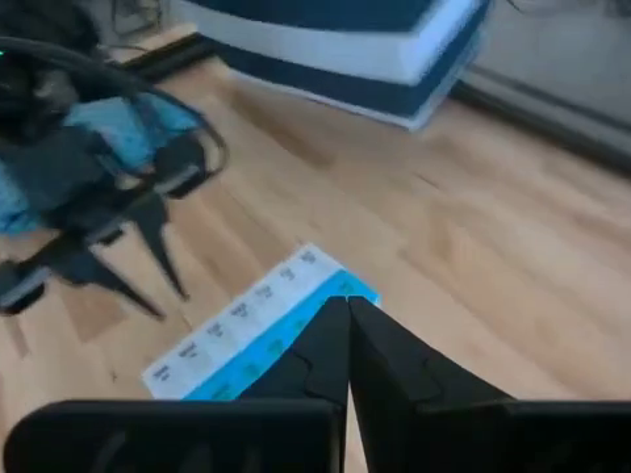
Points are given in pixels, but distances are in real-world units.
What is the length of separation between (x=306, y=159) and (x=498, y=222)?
0.24 metres

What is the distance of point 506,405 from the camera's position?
0.121 feet

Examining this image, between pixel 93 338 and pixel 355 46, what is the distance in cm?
40.8

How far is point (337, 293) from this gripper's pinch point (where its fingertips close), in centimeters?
26.3

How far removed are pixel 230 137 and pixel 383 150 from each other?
0.688 ft

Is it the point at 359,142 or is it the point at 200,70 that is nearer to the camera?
the point at 359,142

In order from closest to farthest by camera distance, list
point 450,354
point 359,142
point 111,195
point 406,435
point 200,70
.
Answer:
1. point 406,435
2. point 111,195
3. point 450,354
4. point 359,142
5. point 200,70

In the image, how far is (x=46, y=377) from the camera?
380mm

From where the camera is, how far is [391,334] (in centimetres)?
8.1

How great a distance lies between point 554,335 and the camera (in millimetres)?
365

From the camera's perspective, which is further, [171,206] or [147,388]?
[171,206]

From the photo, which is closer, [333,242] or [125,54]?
[333,242]

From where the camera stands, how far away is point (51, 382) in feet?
1.23

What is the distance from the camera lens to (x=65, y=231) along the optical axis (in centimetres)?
29.3

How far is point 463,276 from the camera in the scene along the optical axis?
0.41 metres

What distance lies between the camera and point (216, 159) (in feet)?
1.84

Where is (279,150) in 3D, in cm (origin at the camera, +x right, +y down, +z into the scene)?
(-4.7, -11.3, 55.9)

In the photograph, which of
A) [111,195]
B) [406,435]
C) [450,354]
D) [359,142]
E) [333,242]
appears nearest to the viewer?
[406,435]

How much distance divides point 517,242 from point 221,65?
55.3 centimetres

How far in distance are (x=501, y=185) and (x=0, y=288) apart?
1.544 feet

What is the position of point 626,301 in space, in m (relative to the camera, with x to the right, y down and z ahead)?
(0.274, 0.057, 0.379)

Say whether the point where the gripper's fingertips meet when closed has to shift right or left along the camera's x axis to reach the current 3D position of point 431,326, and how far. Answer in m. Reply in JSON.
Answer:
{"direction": "right", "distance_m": 0.095}

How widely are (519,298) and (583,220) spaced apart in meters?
0.12

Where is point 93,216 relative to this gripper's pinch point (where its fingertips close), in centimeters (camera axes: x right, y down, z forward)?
(-16.5, -3.4, 18.9)

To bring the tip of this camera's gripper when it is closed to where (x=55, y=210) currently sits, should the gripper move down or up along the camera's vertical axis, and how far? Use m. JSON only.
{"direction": "up", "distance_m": 0.037}

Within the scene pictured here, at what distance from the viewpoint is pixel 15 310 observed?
30.1 centimetres

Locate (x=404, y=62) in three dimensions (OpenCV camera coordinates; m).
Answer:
(0.095, -0.187, 0.459)
